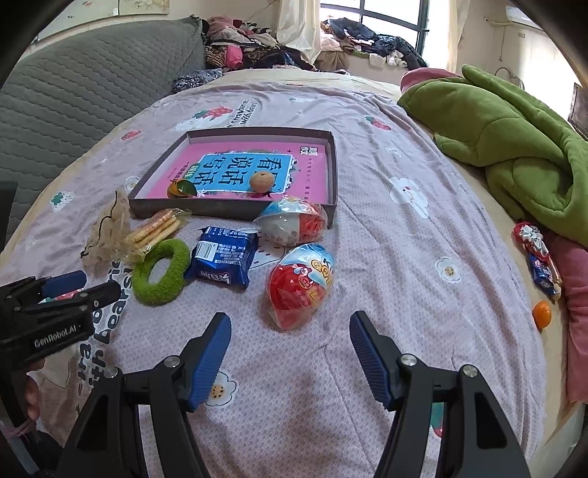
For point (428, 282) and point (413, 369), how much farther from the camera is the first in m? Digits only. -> 0.140
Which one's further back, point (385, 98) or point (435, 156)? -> point (385, 98)
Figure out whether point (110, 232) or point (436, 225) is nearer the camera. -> point (110, 232)
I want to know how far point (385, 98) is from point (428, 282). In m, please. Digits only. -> 0.767
